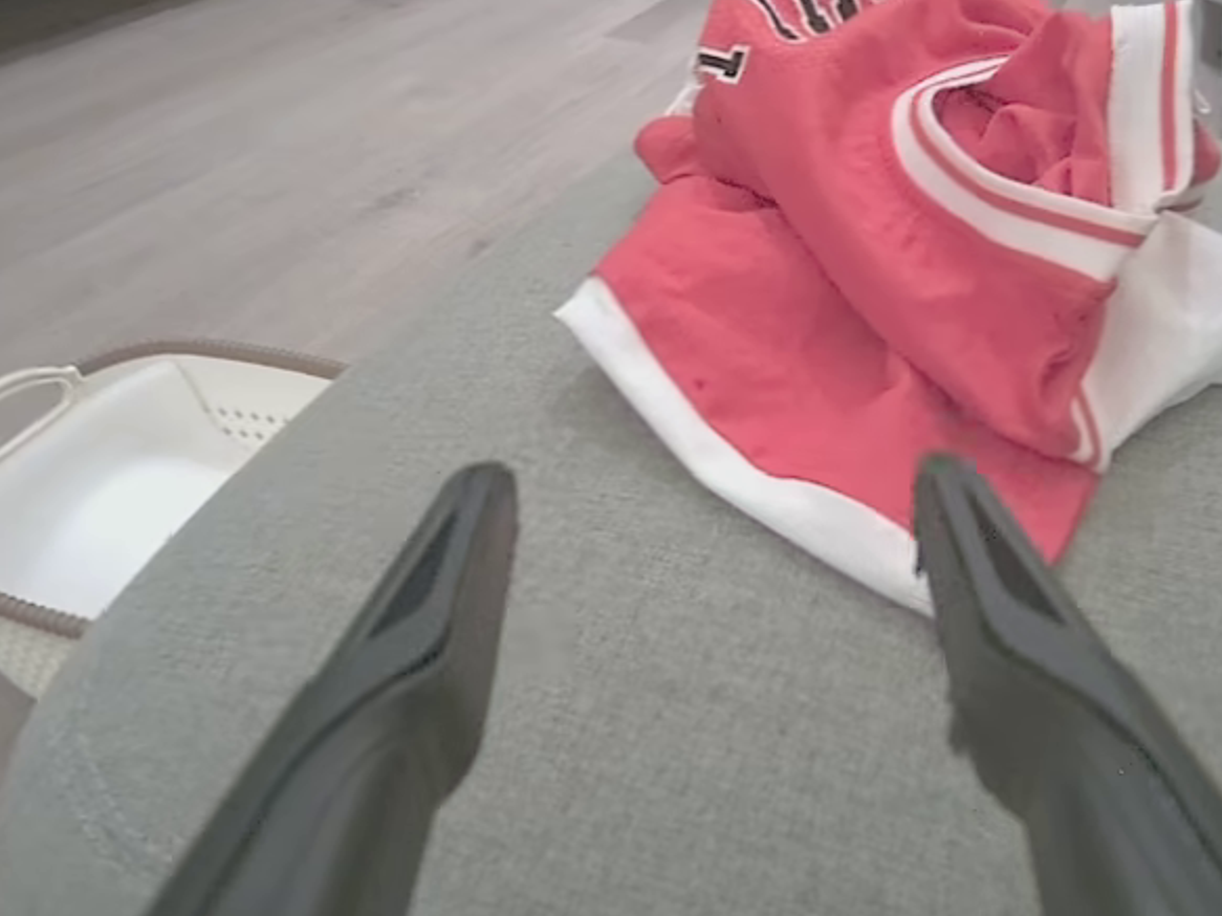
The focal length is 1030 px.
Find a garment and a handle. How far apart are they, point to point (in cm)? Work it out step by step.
Garment: pixel (908, 279), depth ≈ 28.0 cm
Handle: pixel (24, 380), depth ≈ 66.7 cm
Difference across the image ≈ 50.6 cm
Depth difference = 66.7 − 28.0 = 38.7 cm
Distance = √(difference across the image² + depth difference²) = √(50.6² + 38.7²) = 63.7 cm
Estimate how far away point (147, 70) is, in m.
1.681
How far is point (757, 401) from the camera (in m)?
0.286
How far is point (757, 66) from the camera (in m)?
0.327
